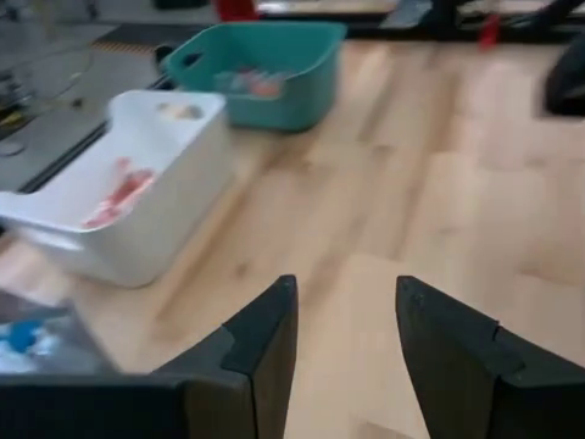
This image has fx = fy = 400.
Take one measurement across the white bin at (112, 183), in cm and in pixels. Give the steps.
True size ≈ 19.7 cm
Opposite edges: (48, 254), (225, 117)
Size in the image = sqrt((225 - 48)^2 + (254 - 117)^2) = 224 px
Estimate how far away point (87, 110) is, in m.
2.544
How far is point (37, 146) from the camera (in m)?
2.301
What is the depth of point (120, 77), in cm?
283.3
